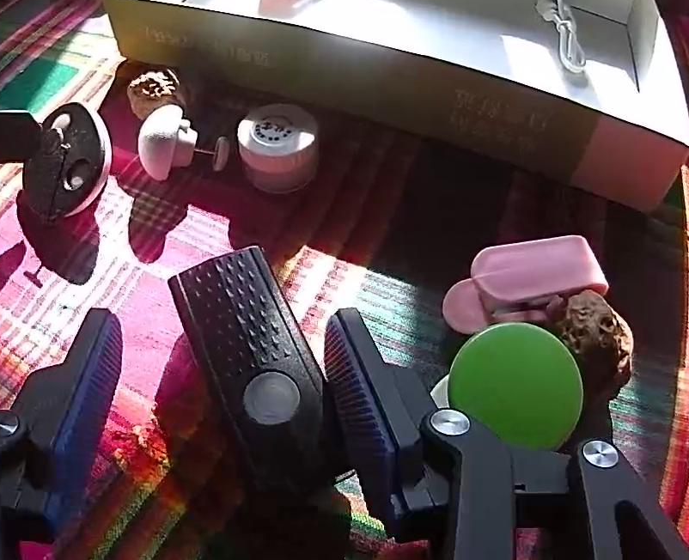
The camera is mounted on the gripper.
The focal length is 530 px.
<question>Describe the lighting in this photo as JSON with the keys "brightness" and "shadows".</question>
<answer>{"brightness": "strong, uneven light with bright patches", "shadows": "dark and well defined"}</answer>
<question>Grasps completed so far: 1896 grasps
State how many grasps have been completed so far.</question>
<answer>So far, 1896 grasps have been completed.</answer>
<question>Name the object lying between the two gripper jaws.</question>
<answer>A black textured handheld device</answer>
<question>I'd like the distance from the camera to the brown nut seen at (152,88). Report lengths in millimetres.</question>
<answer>174 mm</answer>
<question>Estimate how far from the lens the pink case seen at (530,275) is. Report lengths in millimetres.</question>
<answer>137 mm</answer>
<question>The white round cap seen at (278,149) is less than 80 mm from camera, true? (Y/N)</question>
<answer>N</answer>
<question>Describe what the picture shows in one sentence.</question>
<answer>A gripper with two dark jaws is positioned around a black object on a colourful striped cloth, with small objects scattered around and an open box behind them.</answer>
